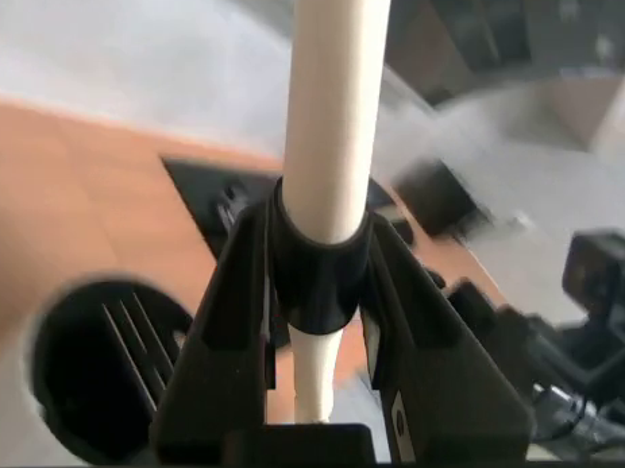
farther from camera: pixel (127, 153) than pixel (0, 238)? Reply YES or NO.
YES
